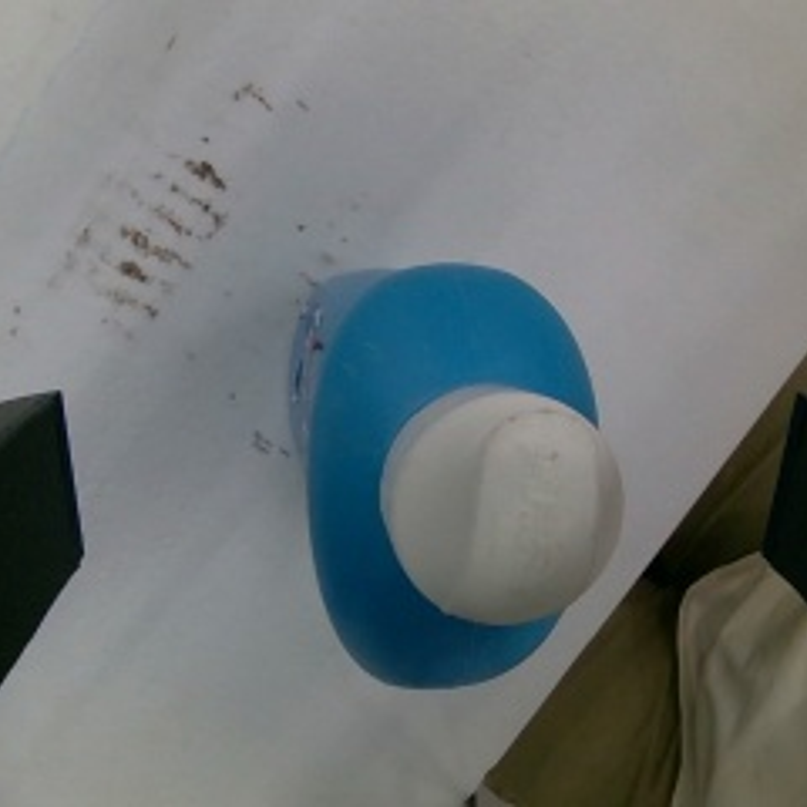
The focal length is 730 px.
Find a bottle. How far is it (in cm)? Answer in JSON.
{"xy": [452, 448], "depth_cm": 9.7}
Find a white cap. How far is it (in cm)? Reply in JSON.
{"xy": [502, 489], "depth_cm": 9.2}
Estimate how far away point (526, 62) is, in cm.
27.9
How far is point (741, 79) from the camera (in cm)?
29.1
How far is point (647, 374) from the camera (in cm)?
29.9
